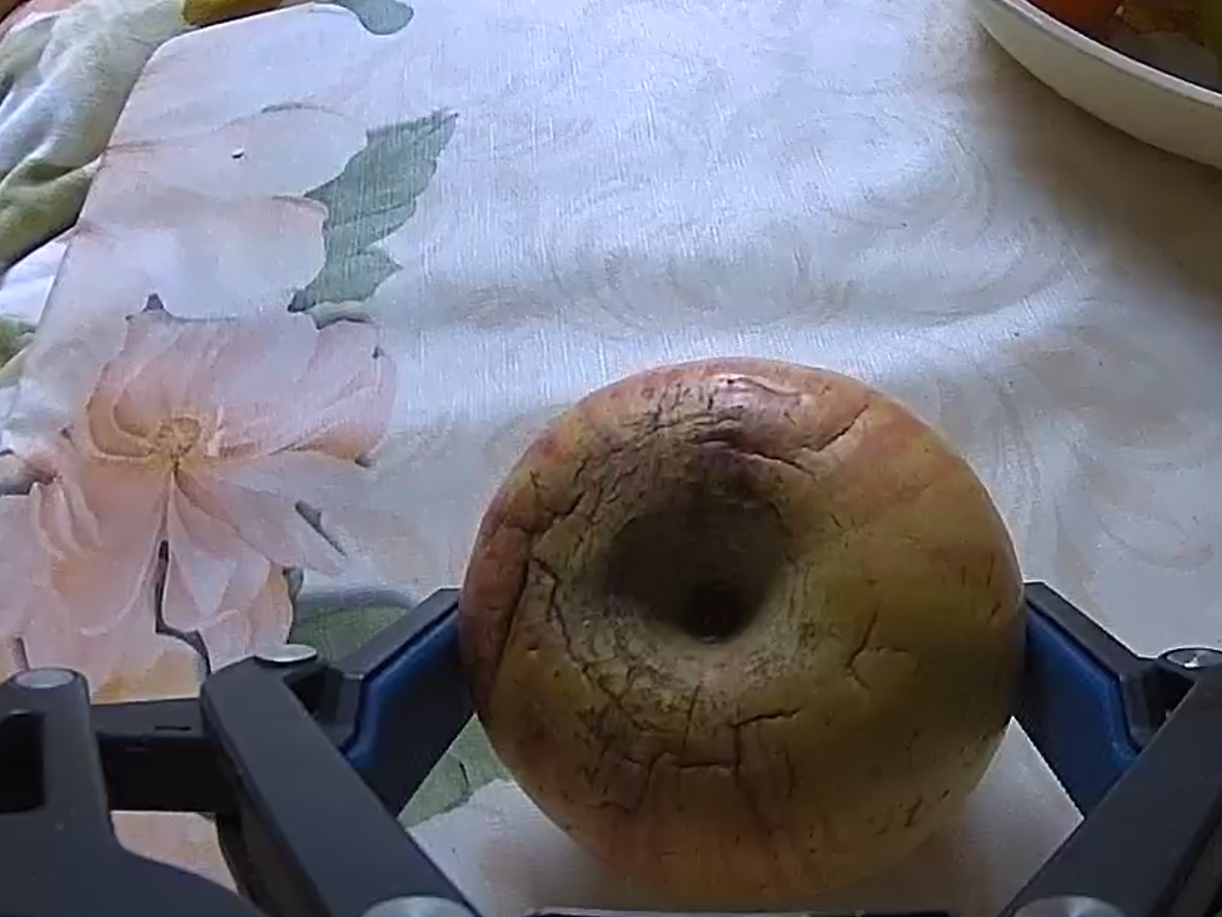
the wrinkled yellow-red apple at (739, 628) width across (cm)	6.2
